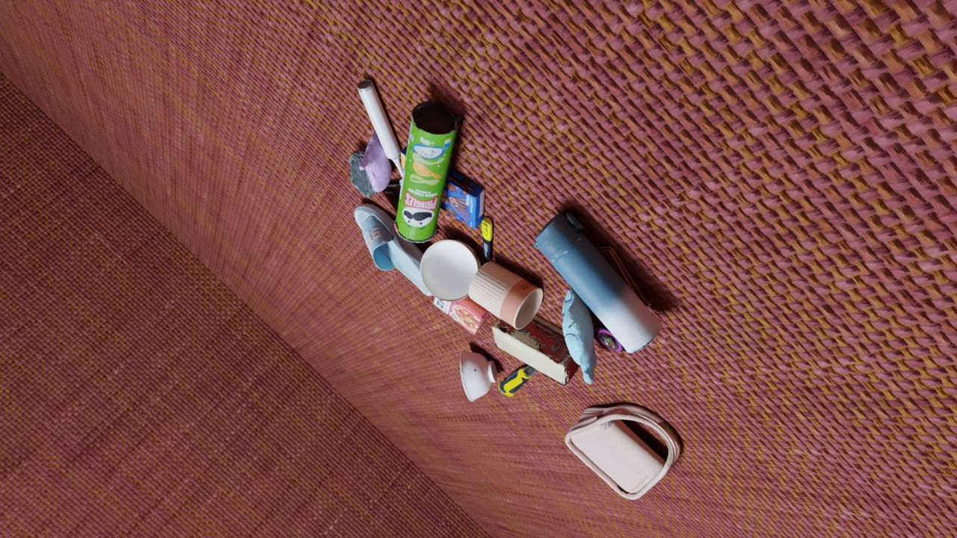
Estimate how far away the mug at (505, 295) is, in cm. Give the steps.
Edges: (474, 275), (537, 312)
Real size across the view ≈ 12.8 cm
Size in pixels = sqrt((537 - 474)^2 + (312 - 275)^2) = 73 px
Focal length ≈ 690 px
Depth = focal length * real size / size in pixels = 690 * 12.8 / 73 = 121.0 cm
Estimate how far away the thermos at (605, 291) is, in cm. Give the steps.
Edges: (547, 223), (649, 342)
Real size across the view ≈ 22.4 cm
Size in pixels = sqrt((649 - 547)^2 + (342 - 223)^2) = 157 px
Depth = focal length * real size / size in pixels = 690 * 22.4 / 157 = 98.4 cm
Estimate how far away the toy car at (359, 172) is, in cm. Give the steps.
Edges: (354, 151), (367, 197)
Real size across the view ≈ 8.8 cm
Size in pixels = sqrt((367 - 354)^2 + (197 - 151)^2) = 48 px
Depth = focal length * real size / size in pixels = 690 * 8.8 / 48 = 126.5 cm
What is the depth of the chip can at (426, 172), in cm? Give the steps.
Edges: (438, 102), (415, 243)
Real size across the view ≈ 21.9 cm
Size in pixels = sqrt((438 - 415)^2 + (243 - 102)^2) = 143 px
Depth = focal length * real size / size in pixels = 690 * 21.9 / 143 = 105.7 cm
